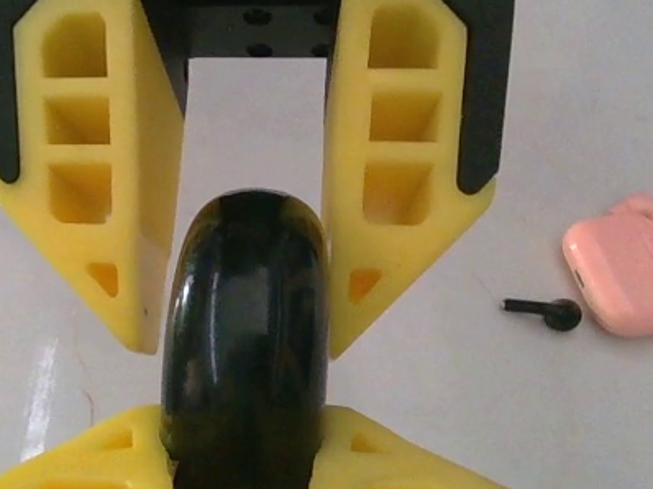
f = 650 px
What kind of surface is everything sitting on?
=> A plain, light grey surface
Estimate how far from the lens the spot at (245, 299) is. I need it in mm.
=> 73 millimeters
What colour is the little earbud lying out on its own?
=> The earbud is black.
How much does the wrist need to advance for the fingertips to be even with the dark bud at (543, 310)? I need it in mm.
=> 171 millimeters
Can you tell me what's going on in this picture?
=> Yellow gripper fingers with cut-out holes surround a shiny, dark, rounded object in the middle of the view. Off to the right, a small earbud lies beside a rounded case that is partly cut off by the edge of the photo.
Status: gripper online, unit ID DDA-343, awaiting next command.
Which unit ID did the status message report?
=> DDA-343
